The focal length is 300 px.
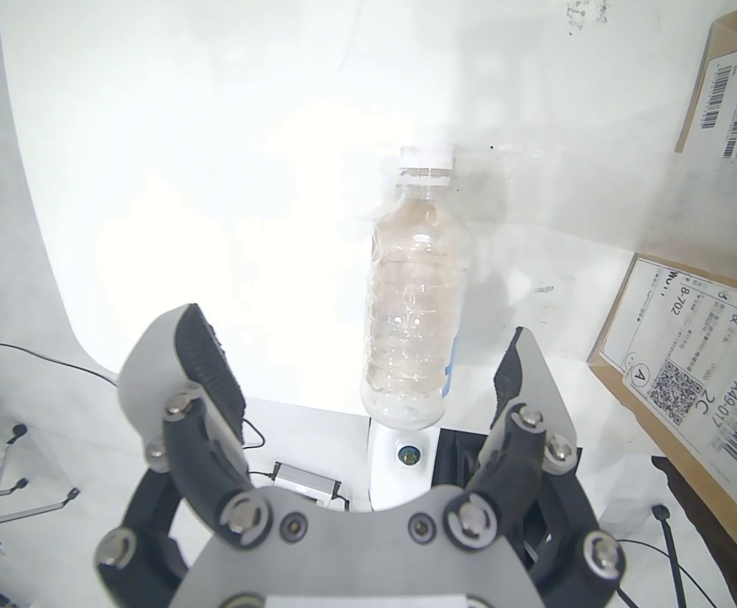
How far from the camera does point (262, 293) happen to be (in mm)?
249

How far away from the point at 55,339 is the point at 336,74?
5.180 feet

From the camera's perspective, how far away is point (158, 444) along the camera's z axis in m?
0.073

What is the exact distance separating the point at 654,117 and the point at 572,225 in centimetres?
7.7

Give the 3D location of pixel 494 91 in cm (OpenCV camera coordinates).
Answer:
(7.6, -12.7, 18.0)

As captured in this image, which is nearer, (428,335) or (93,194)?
(428,335)

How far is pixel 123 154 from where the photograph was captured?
216 mm

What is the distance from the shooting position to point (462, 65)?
0.579ft

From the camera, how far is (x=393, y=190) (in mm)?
208

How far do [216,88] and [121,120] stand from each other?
0.081 m

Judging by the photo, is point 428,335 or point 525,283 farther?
point 525,283

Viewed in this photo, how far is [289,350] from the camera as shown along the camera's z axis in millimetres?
268

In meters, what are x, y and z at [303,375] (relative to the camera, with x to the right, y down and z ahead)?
(-0.061, 0.067, 0.278)

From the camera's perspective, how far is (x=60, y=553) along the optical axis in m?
1.709

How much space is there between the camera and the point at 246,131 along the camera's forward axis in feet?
0.664

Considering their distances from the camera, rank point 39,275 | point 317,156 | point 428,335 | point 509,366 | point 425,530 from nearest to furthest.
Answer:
point 425,530, point 509,366, point 428,335, point 317,156, point 39,275

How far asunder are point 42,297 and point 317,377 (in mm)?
1424

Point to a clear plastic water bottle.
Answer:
(415, 295)
